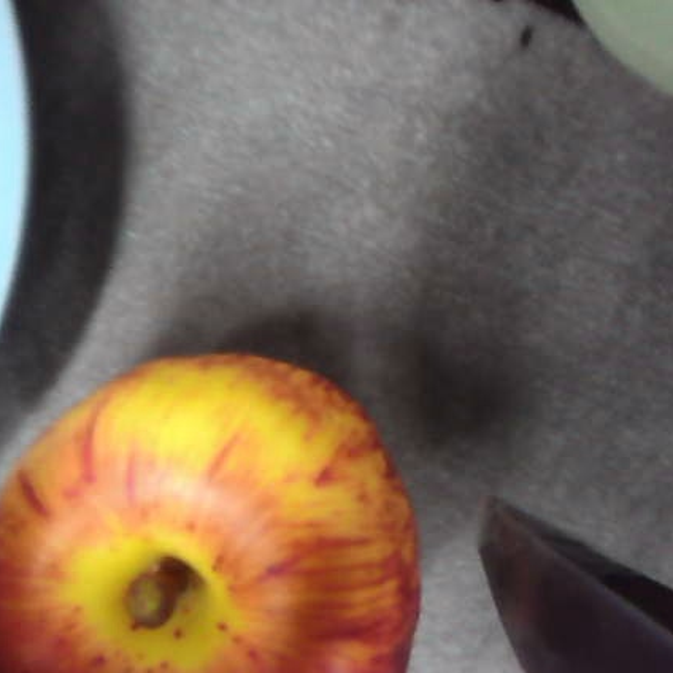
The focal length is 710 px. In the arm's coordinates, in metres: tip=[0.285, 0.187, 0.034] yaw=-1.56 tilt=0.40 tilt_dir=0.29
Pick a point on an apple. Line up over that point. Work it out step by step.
Apple: at (200, 556)
Going straight down, the gripper lands at: (235, 516)
Error right in the image ≈ 0.000 m
Error up in the image ≈ 0.001 m
Image right, in the arm's axes = (cos(yaw), sin(yaw)) = (cos(-1.56), sin(-1.56)) = (0.011, -1.000)
Image up, in the arm's axes = (-sin(yaw), cos(yaw)) = (1.000, 0.011)
Move = error right × image right + error up × image up = 0.000 × (0.011, -1.000) + 0.001 × (1.000, 0.011) = (0.001, 0.000) m
Goal = tip + move = (0.285, 0.187) + (0.001, 0.000) = (0.286, 0.187) m
Length of the move = √(0.001² + 0.000²) = 0.001 m
Already lined up (within 0.02 m)? 0.001 < 0.02, so yes
